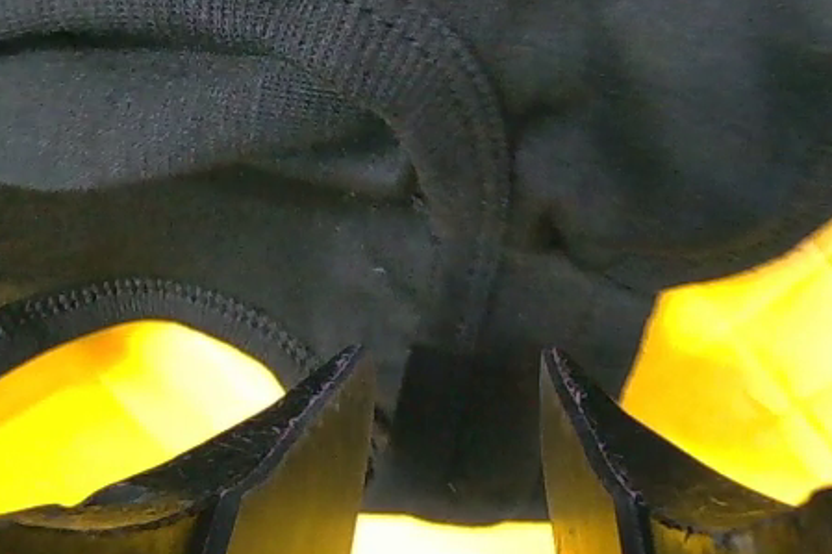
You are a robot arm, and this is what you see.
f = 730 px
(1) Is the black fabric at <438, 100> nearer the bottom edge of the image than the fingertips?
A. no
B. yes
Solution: A. no
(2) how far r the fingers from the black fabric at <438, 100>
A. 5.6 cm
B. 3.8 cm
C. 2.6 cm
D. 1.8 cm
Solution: A. 5.6 cm
